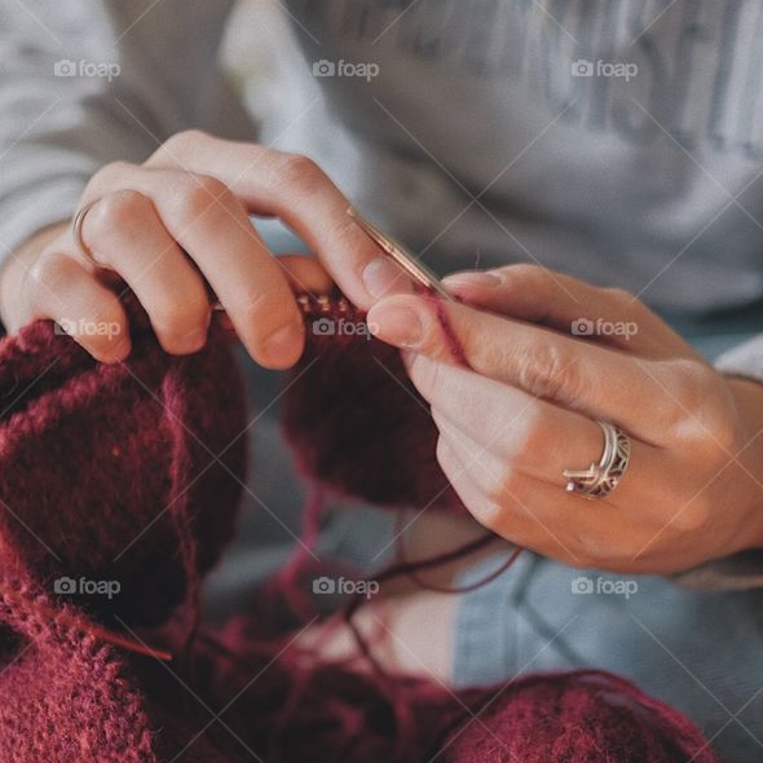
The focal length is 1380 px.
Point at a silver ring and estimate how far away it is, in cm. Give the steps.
Pixel: (603, 468)
Opposite edges: (581, 495), (625, 433)
Size in the image = sqrt((625 - 581)^2 + (495 - 433)^2) = 76 px
Actual size ≈ 2.1 cm
Distance = focal length * actual size / size in the image = 1380 * 2.1 / 76 = 38.1 cm
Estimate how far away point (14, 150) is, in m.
0.483
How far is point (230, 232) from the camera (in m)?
0.388
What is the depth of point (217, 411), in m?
0.422
